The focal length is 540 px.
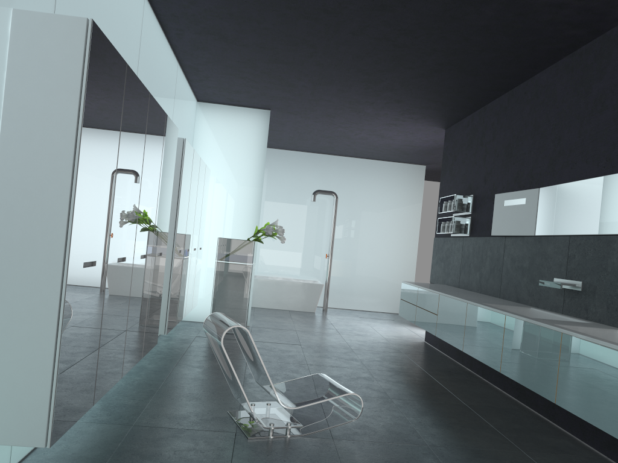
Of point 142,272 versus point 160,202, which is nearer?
point 142,272

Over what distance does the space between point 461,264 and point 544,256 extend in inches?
92.2

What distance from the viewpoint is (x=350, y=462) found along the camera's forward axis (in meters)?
3.84

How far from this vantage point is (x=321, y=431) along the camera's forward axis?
440 centimetres

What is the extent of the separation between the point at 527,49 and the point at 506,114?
1.51m

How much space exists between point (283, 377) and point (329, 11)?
3889 millimetres

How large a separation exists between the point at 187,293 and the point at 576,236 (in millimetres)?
4886

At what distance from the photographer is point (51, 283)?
8.96 ft

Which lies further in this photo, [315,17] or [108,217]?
[315,17]

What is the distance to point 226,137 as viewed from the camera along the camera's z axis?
9213 millimetres

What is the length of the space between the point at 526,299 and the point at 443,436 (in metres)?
2.17

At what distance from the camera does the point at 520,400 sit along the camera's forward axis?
19.5 feet

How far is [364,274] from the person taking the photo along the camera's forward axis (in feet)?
43.7

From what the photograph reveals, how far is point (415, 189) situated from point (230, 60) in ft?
24.7

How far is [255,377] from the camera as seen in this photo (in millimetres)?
4626

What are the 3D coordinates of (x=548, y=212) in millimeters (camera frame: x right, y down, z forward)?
(2544, -325, 5674)

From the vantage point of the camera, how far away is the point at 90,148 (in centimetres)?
289

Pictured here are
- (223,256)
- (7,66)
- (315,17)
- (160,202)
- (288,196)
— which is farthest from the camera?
(288,196)

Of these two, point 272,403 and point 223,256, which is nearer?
point 272,403

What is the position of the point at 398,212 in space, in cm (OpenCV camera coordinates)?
(222, -77, 1336)

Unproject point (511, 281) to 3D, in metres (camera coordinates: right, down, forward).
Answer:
(2.42, 0.46, 6.40)

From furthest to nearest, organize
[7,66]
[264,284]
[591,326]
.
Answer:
[264,284] > [591,326] > [7,66]

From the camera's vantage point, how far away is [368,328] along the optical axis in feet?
34.1
